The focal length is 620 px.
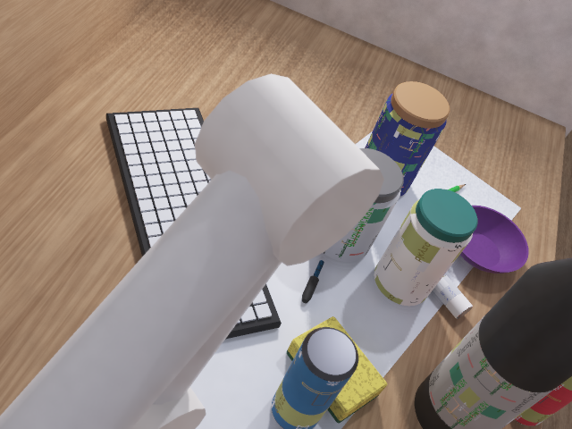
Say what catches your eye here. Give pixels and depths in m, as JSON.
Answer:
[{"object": "bowl", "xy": [495, 243], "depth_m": 0.876}, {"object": "jar", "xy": [425, 246], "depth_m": 0.686}]

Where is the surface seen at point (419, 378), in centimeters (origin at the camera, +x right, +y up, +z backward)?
(15.3, -18.8, -71.7)

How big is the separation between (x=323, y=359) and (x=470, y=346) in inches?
5.81

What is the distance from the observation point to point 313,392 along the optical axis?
0.56m

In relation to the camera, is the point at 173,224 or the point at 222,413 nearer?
the point at 173,224

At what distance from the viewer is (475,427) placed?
2.044 ft

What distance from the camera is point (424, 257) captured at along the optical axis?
698 millimetres

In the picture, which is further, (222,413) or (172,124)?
(172,124)

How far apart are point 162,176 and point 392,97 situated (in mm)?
311

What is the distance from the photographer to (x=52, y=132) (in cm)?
82.1

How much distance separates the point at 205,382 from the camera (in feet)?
2.14

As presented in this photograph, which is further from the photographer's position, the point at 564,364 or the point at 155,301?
the point at 564,364

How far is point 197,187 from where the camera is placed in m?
0.80

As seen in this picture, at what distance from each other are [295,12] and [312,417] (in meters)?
0.78

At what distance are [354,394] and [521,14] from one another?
0.69m

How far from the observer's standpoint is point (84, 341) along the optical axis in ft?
1.05

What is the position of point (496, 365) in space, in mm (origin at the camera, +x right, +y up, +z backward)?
(188, -135, -557)

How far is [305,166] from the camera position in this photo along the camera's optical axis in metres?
0.32
